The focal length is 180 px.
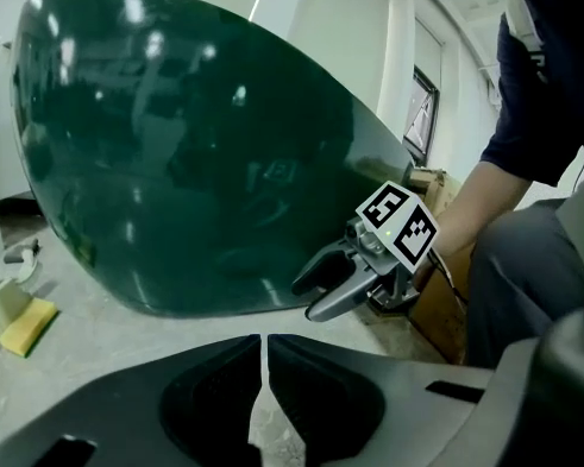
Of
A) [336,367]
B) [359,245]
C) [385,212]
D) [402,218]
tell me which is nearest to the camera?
[336,367]

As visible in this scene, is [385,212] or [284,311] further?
[284,311]

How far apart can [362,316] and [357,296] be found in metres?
0.485

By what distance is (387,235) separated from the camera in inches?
7.34

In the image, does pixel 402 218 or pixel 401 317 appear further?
pixel 401 317

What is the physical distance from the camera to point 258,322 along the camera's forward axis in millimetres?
429

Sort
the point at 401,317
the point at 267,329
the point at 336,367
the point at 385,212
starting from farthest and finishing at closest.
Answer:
the point at 401,317, the point at 267,329, the point at 385,212, the point at 336,367

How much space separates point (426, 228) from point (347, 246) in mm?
108

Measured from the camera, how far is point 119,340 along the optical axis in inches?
8.72

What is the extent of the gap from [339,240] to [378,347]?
425 mm

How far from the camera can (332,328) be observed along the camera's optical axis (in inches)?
19.46

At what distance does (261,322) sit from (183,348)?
20.5 centimetres

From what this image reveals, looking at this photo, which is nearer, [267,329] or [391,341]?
[267,329]

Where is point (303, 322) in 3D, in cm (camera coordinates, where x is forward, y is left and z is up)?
(48.0, -4.0, -25.4)

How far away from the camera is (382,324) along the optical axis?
0.587m

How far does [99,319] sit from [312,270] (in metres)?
0.473

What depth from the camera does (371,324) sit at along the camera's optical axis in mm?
567

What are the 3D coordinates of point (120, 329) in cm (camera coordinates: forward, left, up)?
(24.2, 35.7, -20.2)

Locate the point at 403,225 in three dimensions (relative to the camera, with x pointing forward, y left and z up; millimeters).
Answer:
(180, -118, 10)

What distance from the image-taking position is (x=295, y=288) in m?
0.269

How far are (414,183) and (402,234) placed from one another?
0.546 meters

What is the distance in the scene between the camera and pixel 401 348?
49.5 cm

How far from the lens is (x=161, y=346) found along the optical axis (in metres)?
0.259
